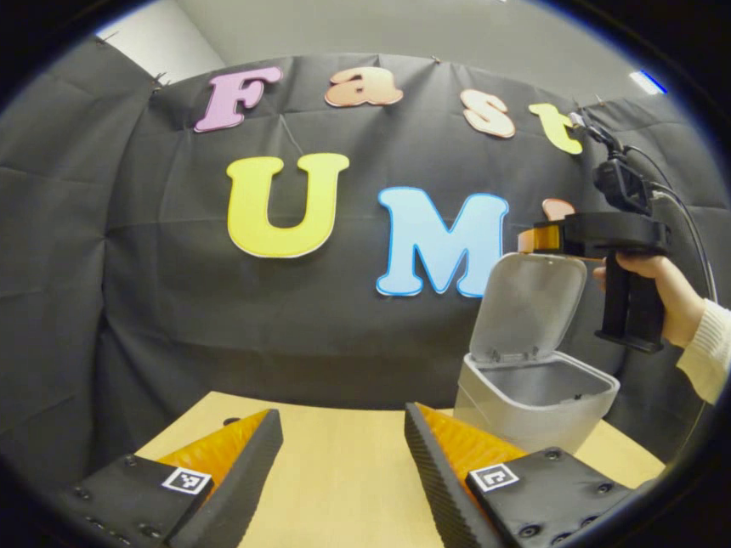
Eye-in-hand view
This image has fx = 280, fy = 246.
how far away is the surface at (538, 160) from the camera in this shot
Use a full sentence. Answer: The camera sees the surface at (538, 160) at a depth of 71.7 cm.
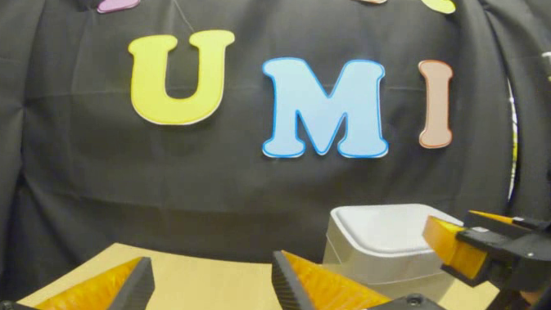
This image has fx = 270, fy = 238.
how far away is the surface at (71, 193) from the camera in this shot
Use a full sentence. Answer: The camera sees the surface at (71, 193) at a depth of 71.7 cm.
